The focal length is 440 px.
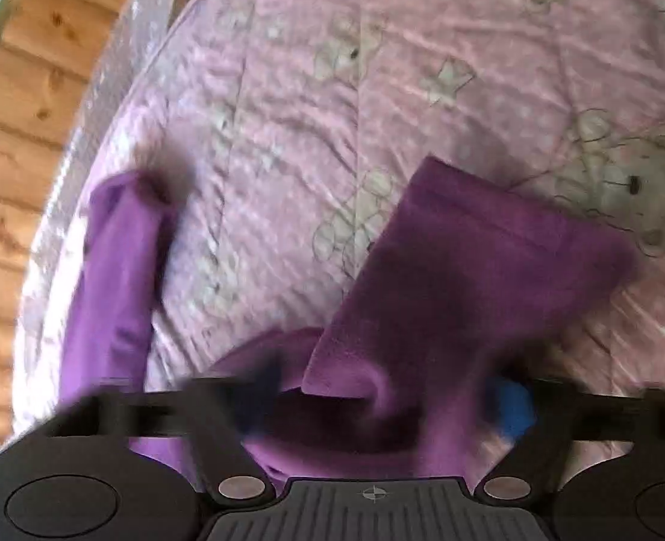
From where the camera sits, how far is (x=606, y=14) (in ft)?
0.473

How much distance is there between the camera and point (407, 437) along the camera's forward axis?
5.90 inches

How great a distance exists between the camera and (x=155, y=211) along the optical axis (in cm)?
32.1

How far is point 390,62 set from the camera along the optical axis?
0.220 metres

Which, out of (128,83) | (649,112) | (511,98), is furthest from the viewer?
(128,83)

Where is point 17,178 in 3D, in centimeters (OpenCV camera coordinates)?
(-40.1, -11.3, 46.9)

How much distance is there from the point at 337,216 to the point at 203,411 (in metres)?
0.150

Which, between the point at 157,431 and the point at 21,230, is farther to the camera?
the point at 21,230

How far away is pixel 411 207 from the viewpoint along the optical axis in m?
0.155

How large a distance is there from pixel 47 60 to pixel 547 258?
579mm

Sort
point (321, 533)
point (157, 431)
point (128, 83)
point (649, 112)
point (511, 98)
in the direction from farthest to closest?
point (128, 83) → point (511, 98) → point (649, 112) → point (157, 431) → point (321, 533)

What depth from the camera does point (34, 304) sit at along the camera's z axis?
528mm

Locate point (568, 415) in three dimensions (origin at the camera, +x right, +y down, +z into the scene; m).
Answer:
(0.043, 0.027, 0.073)

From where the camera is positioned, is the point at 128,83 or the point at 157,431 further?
the point at 128,83

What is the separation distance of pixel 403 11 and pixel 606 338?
0.197m

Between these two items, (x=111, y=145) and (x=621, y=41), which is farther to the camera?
(x=111, y=145)

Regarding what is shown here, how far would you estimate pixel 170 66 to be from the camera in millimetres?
429

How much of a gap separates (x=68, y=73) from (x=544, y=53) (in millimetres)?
540

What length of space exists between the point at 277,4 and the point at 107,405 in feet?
1.094

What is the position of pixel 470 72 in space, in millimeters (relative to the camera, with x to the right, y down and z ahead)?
(60, -89, 185)

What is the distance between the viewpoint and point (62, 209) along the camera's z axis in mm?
497

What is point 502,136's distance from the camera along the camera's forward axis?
169 millimetres

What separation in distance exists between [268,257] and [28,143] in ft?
1.431
